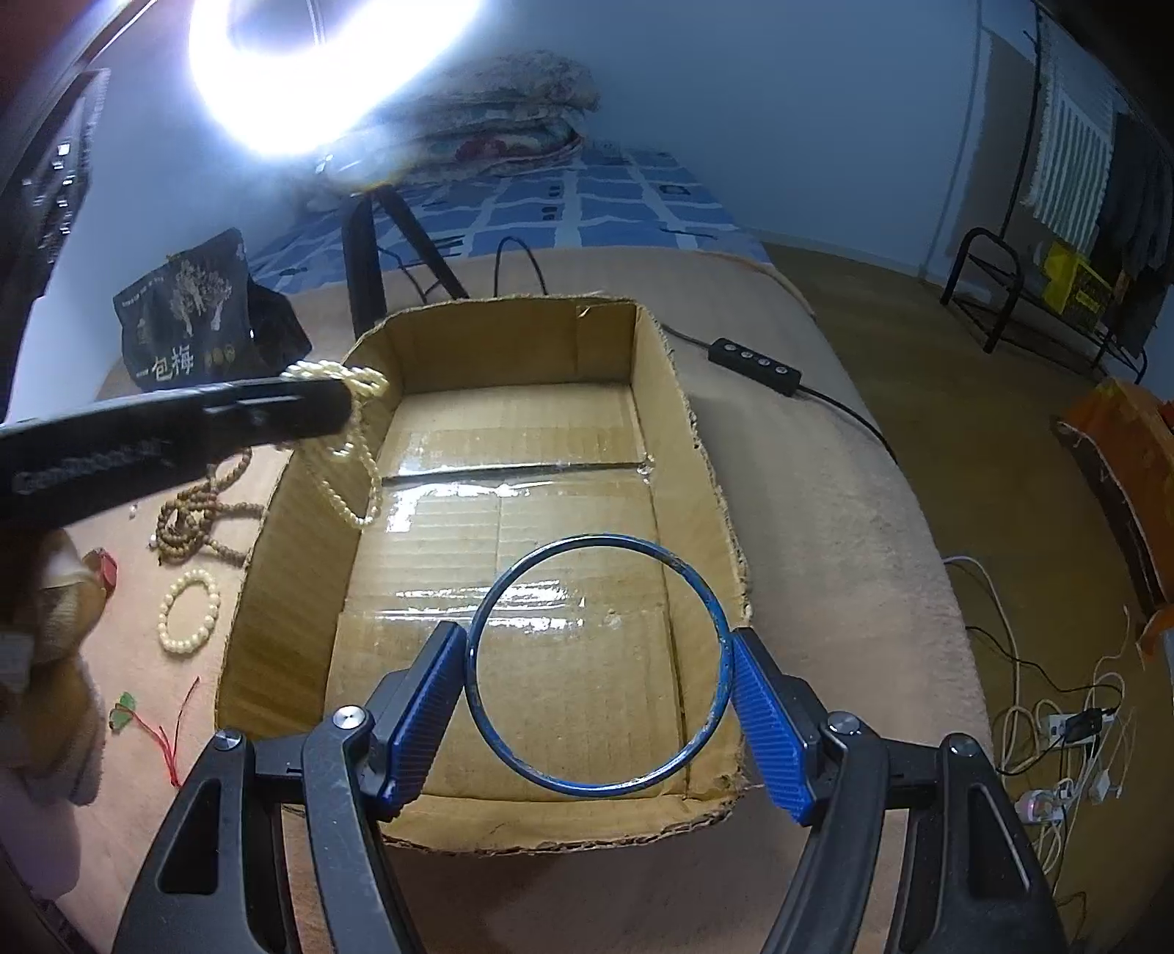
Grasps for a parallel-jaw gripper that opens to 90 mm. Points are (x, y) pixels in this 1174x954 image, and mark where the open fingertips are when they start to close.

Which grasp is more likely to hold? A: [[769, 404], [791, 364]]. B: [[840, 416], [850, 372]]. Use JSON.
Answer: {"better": "A", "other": "slips"}

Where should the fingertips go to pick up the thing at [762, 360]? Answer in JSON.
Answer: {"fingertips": [[779, 412], [801, 366]]}

